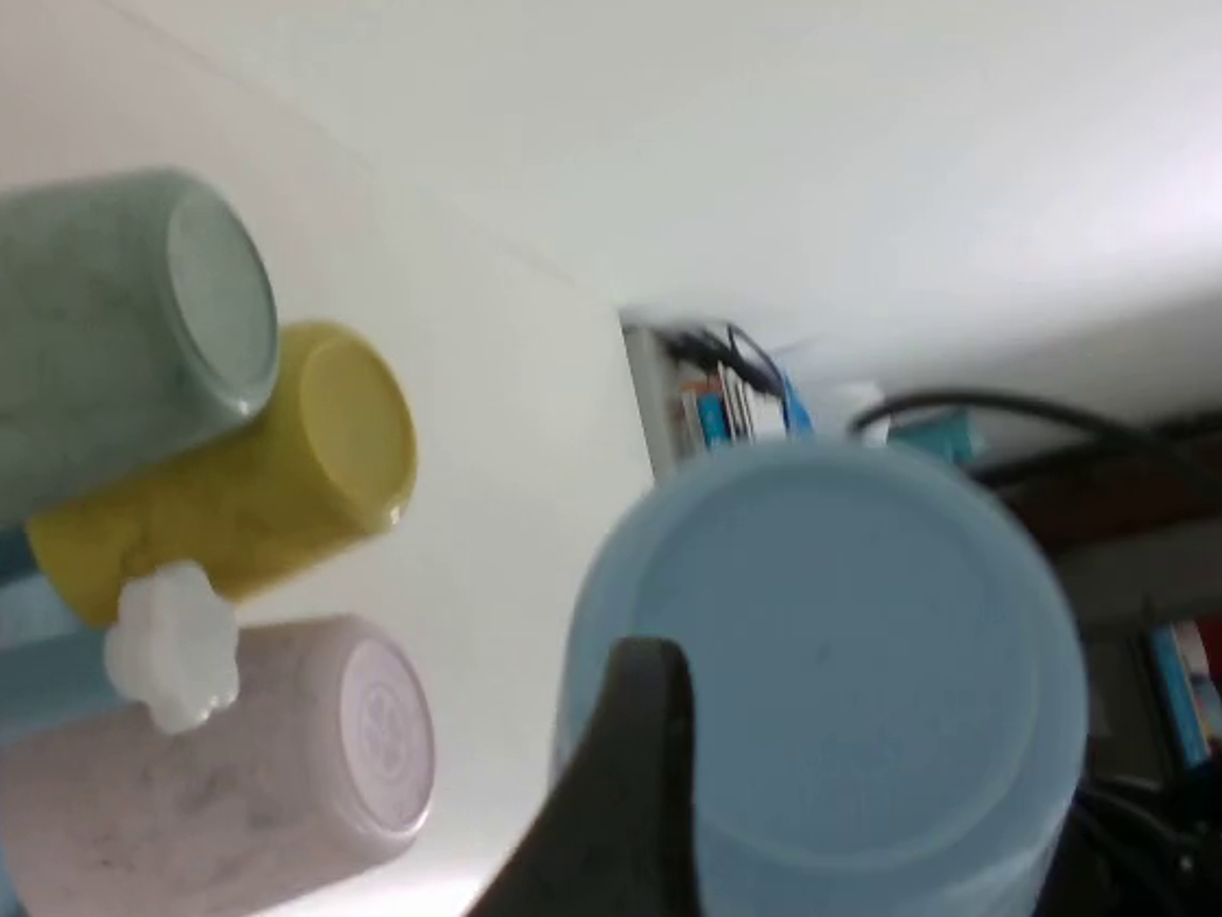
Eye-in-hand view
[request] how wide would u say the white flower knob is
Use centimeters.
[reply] approx. 2.8 cm
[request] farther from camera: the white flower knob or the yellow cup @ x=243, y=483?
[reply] the yellow cup
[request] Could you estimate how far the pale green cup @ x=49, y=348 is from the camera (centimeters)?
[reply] approx. 27.4 cm
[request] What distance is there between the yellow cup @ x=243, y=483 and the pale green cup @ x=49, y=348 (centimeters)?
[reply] approx. 6.3 cm
